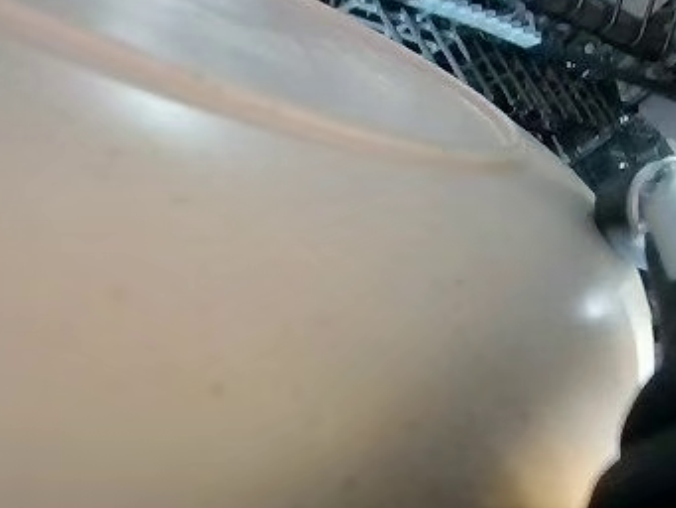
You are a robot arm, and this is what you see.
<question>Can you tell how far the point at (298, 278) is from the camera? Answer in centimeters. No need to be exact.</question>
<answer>Its depth is about 7 cm.</answer>
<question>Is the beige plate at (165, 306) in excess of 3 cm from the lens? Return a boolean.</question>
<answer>True</answer>
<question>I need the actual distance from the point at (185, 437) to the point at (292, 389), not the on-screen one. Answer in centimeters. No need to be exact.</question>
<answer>Around 1 cm, point to point.</answer>
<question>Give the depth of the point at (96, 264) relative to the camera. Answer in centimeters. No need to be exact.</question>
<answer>Around 6 cm.</answer>
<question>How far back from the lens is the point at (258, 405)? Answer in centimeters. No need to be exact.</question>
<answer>Maybe 6 cm.</answer>
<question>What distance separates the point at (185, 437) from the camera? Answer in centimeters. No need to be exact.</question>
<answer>Roughly 6 cm from the viewpoint.</answer>
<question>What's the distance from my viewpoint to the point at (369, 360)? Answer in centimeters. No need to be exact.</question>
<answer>The camera is 7 cm from the point at (369, 360).</answer>
